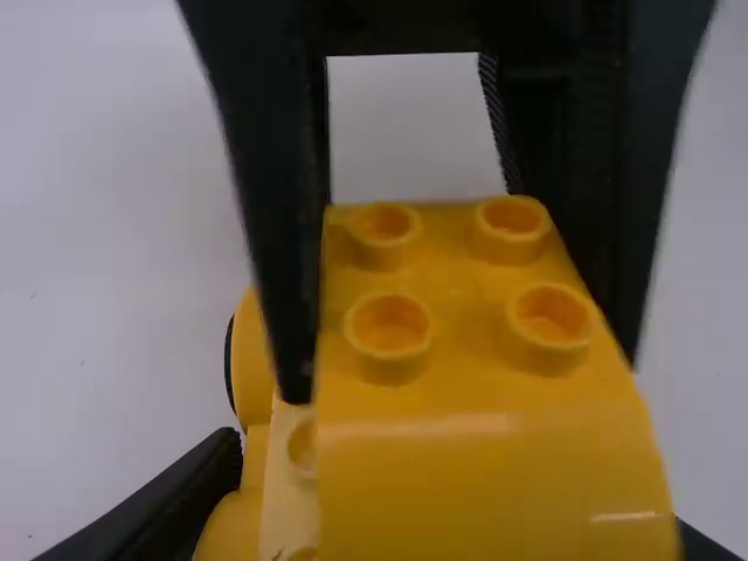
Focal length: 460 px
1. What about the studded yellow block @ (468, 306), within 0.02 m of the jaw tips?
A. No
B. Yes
A. No
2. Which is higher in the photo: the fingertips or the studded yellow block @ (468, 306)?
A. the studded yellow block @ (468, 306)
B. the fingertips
A. the studded yellow block @ (468, 306)
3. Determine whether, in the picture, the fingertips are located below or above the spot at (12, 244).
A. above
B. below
B. below
